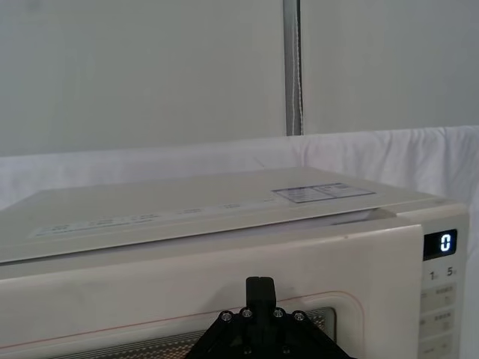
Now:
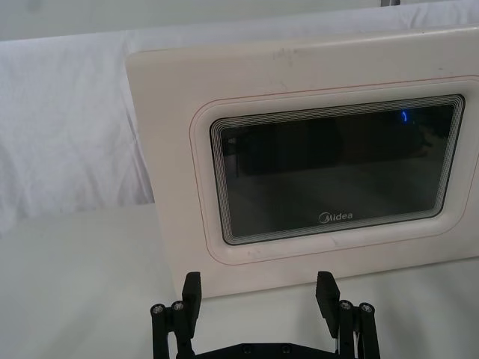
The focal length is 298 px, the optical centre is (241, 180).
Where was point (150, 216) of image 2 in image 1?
out of view
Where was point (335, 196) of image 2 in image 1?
out of view
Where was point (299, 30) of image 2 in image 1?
[193, 159]
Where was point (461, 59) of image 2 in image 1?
[303, 264]
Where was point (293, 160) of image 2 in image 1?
out of view
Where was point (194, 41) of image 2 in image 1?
[78, 170]
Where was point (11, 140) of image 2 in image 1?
out of view
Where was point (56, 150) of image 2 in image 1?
out of view
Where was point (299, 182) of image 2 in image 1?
out of view
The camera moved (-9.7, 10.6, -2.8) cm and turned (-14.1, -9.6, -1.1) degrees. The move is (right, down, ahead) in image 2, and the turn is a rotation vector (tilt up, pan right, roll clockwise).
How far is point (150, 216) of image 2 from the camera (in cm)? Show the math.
In image 1: out of view, so can't triangulate
Depth ≈ 50.7 cm
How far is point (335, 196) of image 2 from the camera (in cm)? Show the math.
In image 1: out of view, so can't triangulate
Depth ≈ 28.2 cm
